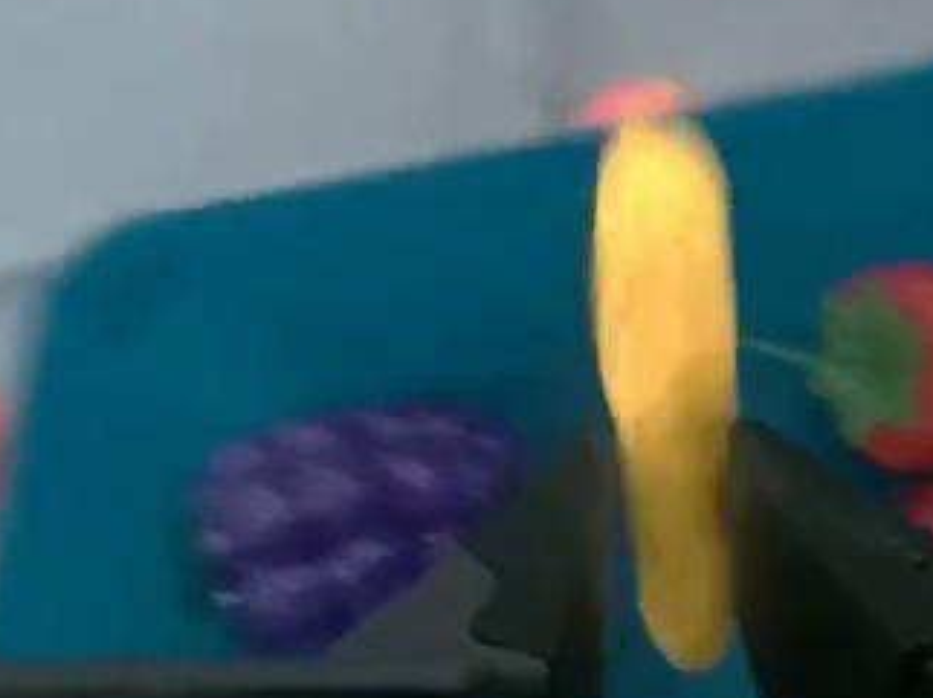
> If the strawberry at 928,363 and the yellow banana at 659,421 got mixed up and traded places, where would the yellow banana at 659,421 sit relative to the strawberry at 928,363 afterward, right or left?
1: right 2: left
1: right
> Which image direction, left or right, takes a centred tool away from the strawberry at 928,363?
1: left 2: right
1: left
